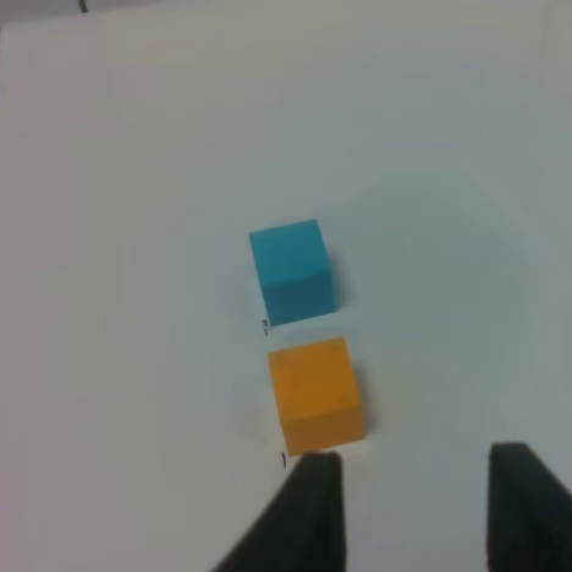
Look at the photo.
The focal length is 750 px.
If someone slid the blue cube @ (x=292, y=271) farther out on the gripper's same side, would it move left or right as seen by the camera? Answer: left
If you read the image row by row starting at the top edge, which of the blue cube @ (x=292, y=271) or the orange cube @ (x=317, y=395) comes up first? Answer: the blue cube
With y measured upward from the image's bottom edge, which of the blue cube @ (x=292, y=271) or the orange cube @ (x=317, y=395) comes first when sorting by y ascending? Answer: the orange cube
